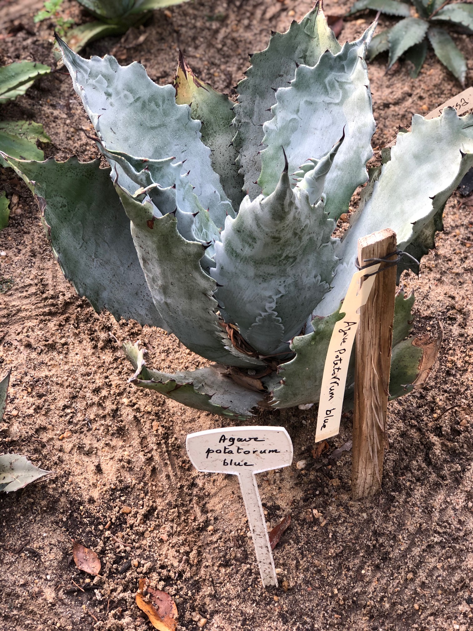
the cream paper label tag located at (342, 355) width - 0.019 m
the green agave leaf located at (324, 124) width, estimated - 0.106 m
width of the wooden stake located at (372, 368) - 0.032 m
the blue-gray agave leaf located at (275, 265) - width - 0.108 m
